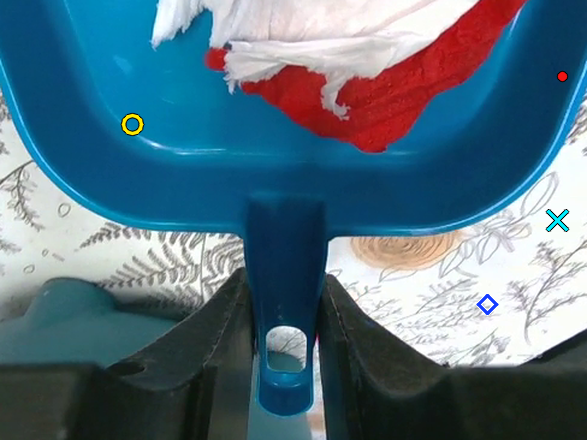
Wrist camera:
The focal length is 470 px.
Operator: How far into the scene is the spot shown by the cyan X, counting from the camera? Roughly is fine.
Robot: roughly 168 millimetres
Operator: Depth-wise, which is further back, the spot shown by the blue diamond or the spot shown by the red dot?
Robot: the spot shown by the blue diamond
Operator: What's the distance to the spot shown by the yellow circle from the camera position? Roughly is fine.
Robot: roughly 130 millimetres
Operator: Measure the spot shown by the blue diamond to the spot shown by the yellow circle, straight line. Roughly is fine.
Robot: roughly 168 millimetres
